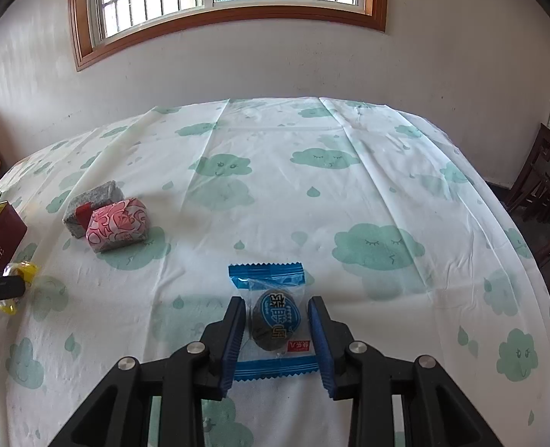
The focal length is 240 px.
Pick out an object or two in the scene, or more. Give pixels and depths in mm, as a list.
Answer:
- blue-wrapped snack [274, 316]: 99 mm
- table [355, 190]: 201 mm

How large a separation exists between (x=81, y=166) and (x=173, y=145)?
173mm

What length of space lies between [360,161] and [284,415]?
236 millimetres

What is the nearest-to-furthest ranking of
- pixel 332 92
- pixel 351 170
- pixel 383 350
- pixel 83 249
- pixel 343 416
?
pixel 343 416 < pixel 383 350 < pixel 83 249 < pixel 351 170 < pixel 332 92

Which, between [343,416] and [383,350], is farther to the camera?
[383,350]

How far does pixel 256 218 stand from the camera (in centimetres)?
17.6

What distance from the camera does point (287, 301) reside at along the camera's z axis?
10.4cm

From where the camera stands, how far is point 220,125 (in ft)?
1.010

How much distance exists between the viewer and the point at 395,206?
0.187 meters

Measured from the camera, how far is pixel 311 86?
92.7 cm

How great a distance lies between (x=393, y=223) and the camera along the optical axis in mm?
172

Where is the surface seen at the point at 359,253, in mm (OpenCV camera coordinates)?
(58, 20, 153)

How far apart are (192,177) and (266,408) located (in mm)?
201

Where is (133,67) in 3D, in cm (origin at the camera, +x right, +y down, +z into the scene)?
(-67.8, -77.6, 80.5)

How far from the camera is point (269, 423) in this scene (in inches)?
3.21

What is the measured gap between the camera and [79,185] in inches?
8.46

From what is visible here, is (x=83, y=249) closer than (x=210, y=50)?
Yes

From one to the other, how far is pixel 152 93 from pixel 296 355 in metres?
1.242
